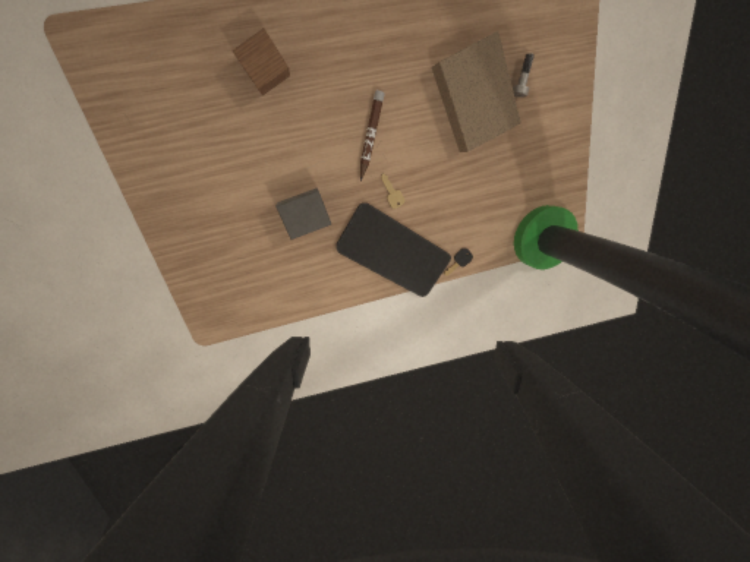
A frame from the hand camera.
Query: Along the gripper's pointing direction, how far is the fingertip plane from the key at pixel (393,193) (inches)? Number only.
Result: 12.1
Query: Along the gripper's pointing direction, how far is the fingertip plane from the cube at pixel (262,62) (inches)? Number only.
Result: 9.9
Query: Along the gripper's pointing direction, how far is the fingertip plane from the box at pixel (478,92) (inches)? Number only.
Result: 12.3
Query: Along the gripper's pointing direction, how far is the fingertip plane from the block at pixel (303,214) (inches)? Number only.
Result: 10.0
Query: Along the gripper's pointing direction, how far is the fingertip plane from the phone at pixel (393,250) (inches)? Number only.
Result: 11.9
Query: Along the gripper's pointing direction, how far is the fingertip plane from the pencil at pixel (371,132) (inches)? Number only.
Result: 11.7
